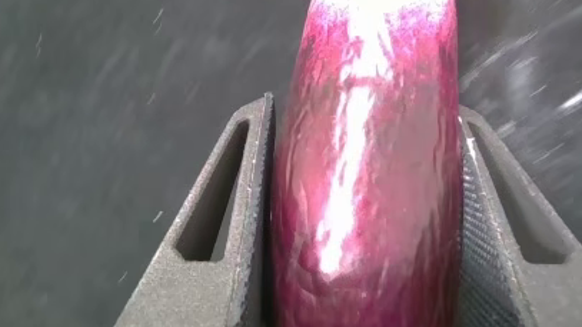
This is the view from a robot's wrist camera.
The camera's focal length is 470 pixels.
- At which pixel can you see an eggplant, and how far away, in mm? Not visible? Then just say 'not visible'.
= (365,162), 93 mm
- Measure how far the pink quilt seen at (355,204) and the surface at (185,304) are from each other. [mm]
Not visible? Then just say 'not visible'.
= not visible
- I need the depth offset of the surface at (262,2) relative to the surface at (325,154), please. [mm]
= 61
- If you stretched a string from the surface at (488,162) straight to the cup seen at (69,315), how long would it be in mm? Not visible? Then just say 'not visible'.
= not visible
